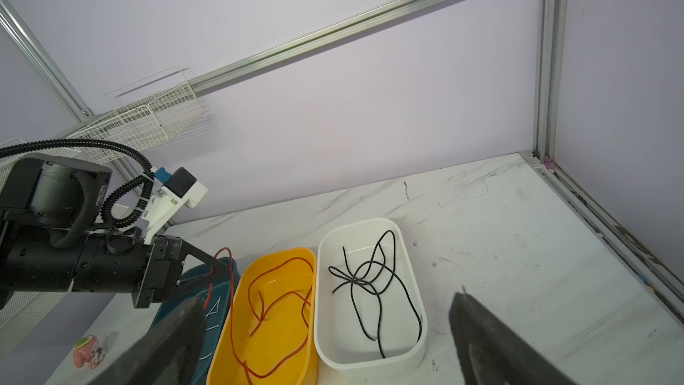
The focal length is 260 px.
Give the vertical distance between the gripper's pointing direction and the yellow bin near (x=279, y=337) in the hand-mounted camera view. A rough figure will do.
Down 0.38 m.
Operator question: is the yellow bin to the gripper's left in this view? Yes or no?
Yes.
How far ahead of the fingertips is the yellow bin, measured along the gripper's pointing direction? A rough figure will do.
Approx. 0.22 m.
